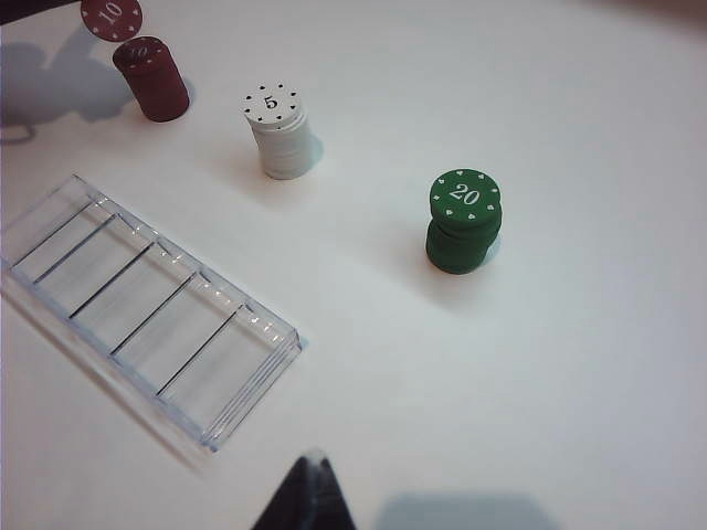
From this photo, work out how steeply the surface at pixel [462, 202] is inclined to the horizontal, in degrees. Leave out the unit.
1
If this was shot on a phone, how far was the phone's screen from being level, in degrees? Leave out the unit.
32
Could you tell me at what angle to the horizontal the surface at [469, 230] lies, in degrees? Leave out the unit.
89
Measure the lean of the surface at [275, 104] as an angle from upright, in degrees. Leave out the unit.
89
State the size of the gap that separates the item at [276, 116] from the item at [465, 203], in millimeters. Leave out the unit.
103
